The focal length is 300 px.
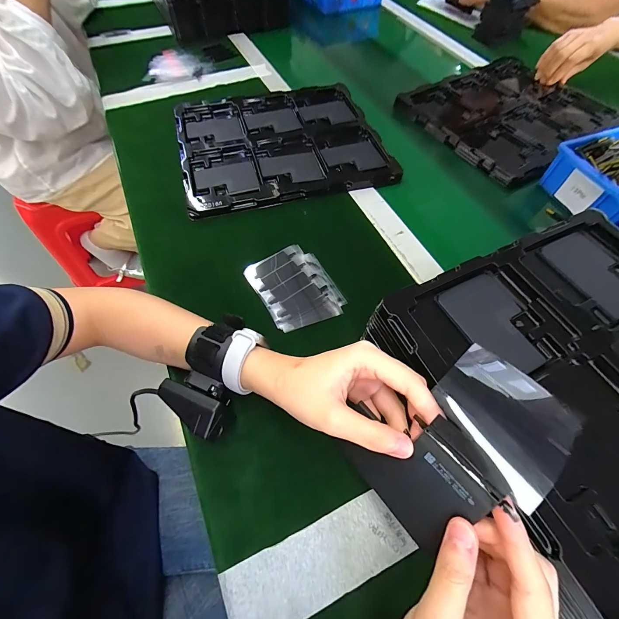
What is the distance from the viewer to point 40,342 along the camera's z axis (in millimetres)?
256

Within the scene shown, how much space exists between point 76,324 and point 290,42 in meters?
0.973

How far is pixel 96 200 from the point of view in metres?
0.756

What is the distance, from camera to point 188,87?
1.991 ft

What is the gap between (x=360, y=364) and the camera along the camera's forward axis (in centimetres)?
21.0

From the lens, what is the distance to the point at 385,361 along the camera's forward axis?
205 mm

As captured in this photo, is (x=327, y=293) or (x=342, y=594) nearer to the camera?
(x=342, y=594)

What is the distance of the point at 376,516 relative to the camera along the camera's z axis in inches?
10.15

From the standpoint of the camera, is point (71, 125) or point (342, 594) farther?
point (71, 125)

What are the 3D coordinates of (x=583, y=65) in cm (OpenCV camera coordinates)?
(55.2, -49.3, 60.7)

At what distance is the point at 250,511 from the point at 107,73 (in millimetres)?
938

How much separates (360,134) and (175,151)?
0.311 meters

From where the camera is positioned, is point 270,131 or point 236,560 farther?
point 270,131

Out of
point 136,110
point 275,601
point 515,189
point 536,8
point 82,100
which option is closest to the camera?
point 275,601

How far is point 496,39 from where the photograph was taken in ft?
2.384

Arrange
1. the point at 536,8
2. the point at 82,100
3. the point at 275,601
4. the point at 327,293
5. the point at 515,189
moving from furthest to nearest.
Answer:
1. the point at 536,8
2. the point at 82,100
3. the point at 515,189
4. the point at 327,293
5. the point at 275,601

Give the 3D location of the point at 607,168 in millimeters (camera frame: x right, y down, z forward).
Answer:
(406, -193, 411)

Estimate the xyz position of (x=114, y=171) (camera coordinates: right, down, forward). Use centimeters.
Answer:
(-46.1, -32.6, 71.4)

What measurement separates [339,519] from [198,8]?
100.6cm

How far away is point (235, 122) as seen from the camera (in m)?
0.543

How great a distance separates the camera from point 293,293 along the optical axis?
36.7cm

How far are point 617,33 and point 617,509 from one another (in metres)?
0.897

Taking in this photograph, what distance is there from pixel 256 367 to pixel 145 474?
11.38 inches
